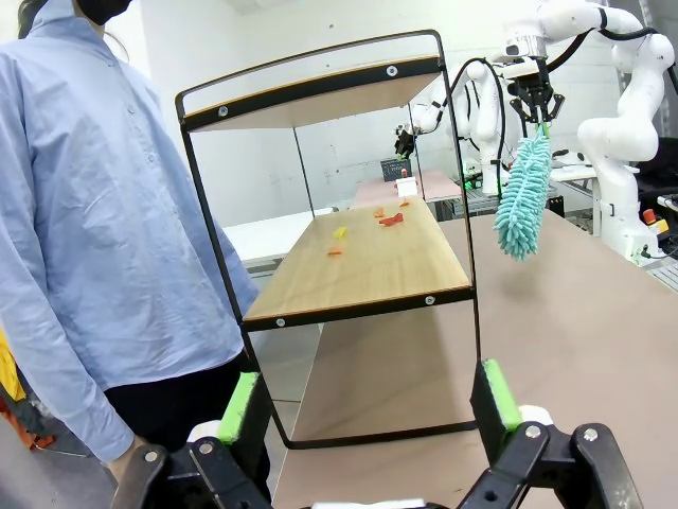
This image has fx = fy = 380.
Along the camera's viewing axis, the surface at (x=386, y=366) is 49.3 cm out.
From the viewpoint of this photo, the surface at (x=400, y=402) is 42.1 cm away.
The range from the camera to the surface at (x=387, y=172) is 227.0 cm.
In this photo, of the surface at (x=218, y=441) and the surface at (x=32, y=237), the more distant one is the surface at (x=32, y=237).
